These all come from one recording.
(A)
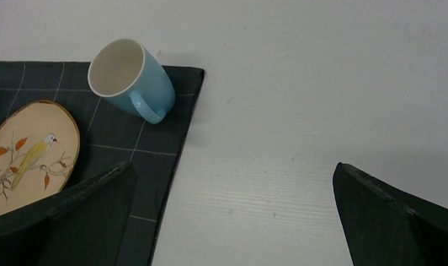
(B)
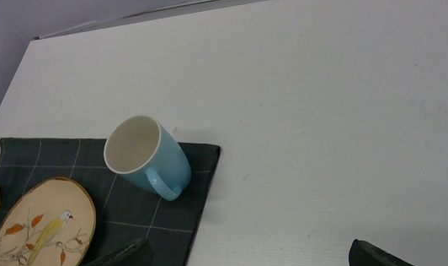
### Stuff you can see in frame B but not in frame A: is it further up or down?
up

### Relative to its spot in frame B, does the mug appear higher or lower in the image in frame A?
higher

